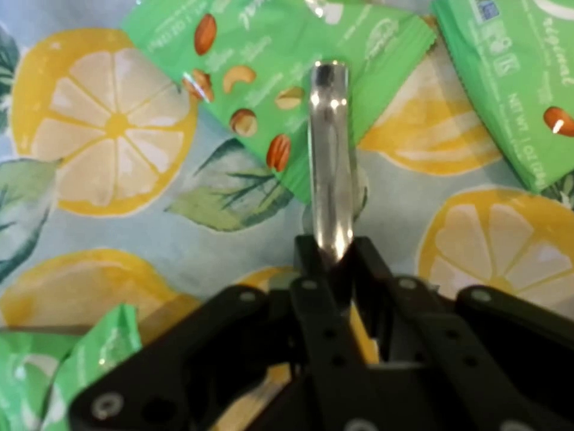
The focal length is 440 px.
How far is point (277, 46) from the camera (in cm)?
16.8
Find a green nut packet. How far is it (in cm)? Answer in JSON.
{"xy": [237, 48], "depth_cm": 16.7}
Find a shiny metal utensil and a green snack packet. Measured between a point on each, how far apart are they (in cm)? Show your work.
Shiny metal utensil: at (333, 172), depth ≈ 16.1 cm
Green snack packet: at (6, 363), depth ≈ 14.5 cm
Offset in the image plane ≈ 12.8 cm
Depth offset = 16.1 − 14.5 = 1.6 cm
Distance = √(offset in the image plane² + depth offset²) = √(12.8² + 1.6²) = 12.9 cm
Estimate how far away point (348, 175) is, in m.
0.16
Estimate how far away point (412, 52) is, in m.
0.18
